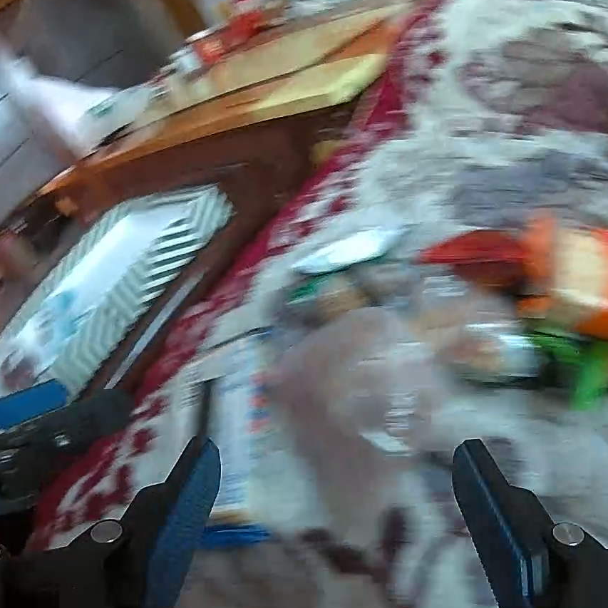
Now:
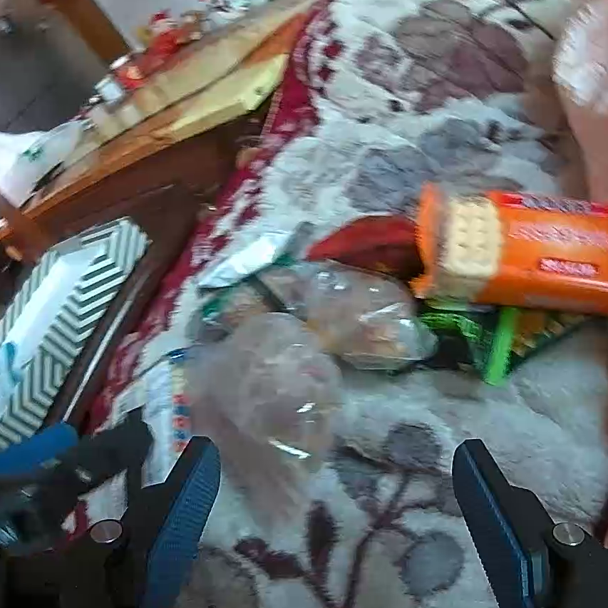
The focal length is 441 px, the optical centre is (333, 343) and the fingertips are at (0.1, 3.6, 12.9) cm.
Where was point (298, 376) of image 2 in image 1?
[402, 374]
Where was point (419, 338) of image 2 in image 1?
[523, 356]
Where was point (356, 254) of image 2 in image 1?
[466, 265]
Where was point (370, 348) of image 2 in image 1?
[472, 359]
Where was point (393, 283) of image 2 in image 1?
[501, 299]
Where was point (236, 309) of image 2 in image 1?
[333, 298]
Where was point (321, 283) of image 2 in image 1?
[431, 287]
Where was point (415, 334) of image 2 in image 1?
[519, 351]
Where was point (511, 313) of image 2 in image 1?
[604, 347]
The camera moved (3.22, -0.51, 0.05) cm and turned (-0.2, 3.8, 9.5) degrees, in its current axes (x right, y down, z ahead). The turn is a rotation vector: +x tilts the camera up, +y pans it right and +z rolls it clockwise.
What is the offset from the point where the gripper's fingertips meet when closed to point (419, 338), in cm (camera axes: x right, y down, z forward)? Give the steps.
In image 1: (523, 356)
Lens distortion: too large to triangulate
Depth by eye ~ 17.2 cm
Right of the camera = (x - centre x) * depth / focal length = (419 - 333) * 17.2 / 441 = 3.4 cm
Down from the camera = (y - centre y) * depth / focal length = (338 - 343) * 17.2 / 441 = -0.2 cm
Offset = (right, down, depth) - fingertips = (3.4, -0.2, 17.2) - (0.1, 3.6, 12.9) = (3.3, -3.8, 4.3) cm
Between the fingers? no
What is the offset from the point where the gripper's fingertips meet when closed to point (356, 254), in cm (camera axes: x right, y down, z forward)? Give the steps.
In image 1: (466, 265)
Lens distortion: too large to triangulate
Depth by eye ~ 19.0 cm
Right of the camera = (x - centre x) * depth / focal length = (356 - 333) * 19.0 / 441 = 1.0 cm
Down from the camera = (y - centre y) * depth / focal length = (254 - 343) * 19.0 / 441 = -3.8 cm
Offset = (right, down, depth) - fingertips = (1.0, -3.8, 19.0) - (0.1, 3.6, 12.9) = (0.9, -7.4, 6.1) cm
Between the fingers? no
